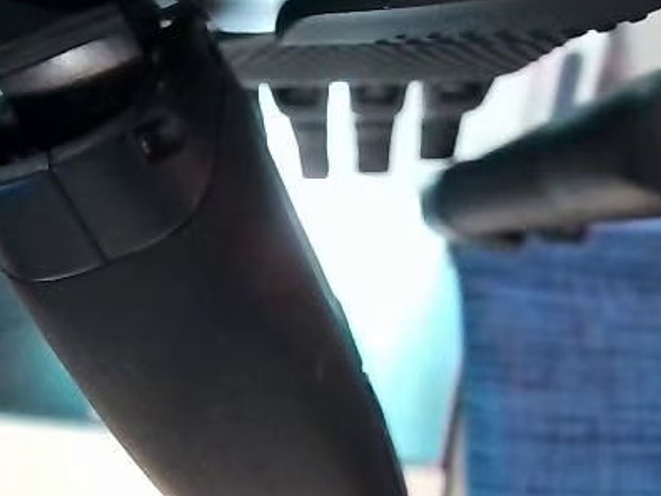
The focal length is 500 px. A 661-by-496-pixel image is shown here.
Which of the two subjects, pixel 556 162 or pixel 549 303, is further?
pixel 549 303

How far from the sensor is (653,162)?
115mm

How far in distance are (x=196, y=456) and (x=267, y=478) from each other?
0.011 meters

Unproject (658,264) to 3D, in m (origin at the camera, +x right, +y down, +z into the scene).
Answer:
(0.198, 0.010, 0.313)

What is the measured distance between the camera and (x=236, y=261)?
0.060 meters

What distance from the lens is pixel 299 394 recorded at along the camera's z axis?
0.067 meters

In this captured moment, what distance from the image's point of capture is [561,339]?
0.296 meters

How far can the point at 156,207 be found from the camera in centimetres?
5.5

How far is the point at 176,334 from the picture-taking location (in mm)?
61

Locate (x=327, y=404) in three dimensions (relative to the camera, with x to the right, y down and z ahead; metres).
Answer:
(0.000, 0.021, 0.069)

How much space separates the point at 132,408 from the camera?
6.5 cm

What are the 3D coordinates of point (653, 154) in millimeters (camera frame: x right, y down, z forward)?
(71, -21, 114)

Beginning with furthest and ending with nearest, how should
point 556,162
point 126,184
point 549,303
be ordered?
1. point 549,303
2. point 556,162
3. point 126,184

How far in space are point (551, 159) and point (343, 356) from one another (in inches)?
4.32

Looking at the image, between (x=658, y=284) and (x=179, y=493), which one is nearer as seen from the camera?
(x=179, y=493)

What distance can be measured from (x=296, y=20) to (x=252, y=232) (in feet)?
0.087

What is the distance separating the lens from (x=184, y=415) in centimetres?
6.6

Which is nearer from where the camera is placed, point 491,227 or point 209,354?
point 209,354

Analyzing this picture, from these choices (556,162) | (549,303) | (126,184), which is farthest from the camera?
(549,303)

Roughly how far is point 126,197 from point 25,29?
0.066 feet

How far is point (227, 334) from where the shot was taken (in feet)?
0.202

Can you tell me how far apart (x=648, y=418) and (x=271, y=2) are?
1.084 ft

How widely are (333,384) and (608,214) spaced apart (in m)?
0.109
